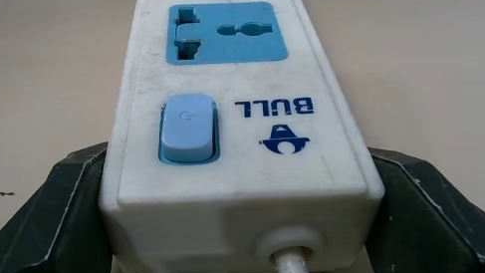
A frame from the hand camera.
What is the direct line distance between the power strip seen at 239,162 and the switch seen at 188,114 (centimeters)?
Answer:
1.5cm
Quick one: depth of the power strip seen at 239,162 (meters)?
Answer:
0.077m
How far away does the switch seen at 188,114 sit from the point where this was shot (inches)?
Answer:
3.2in
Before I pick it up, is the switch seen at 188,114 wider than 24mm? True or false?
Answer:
false
